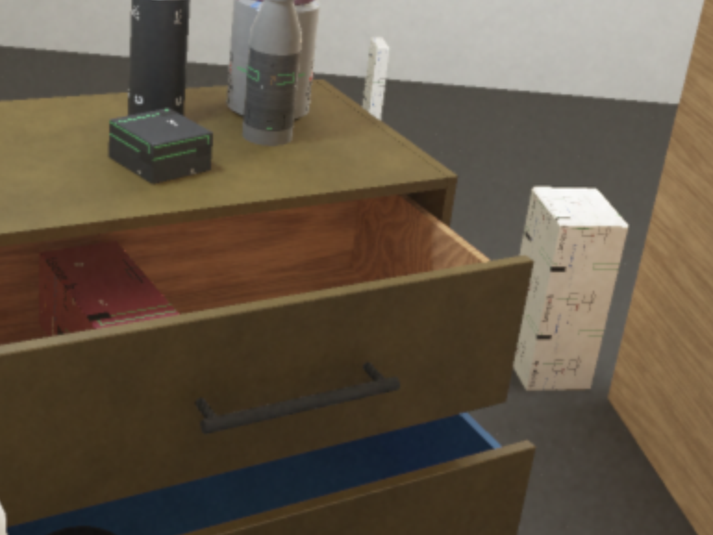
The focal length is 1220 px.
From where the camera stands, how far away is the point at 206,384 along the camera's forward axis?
916mm

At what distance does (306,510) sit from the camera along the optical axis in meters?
0.961

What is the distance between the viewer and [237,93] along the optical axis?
3.935 ft

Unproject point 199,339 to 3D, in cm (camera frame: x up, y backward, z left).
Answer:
(-5.2, -89.3, 11.4)

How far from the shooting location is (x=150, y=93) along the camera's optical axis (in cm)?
113.6

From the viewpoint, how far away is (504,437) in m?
2.657

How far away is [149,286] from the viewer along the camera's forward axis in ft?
3.485

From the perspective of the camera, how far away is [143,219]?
99.6 cm

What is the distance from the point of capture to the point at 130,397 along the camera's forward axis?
88.7 centimetres

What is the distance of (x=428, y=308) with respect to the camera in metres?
0.996
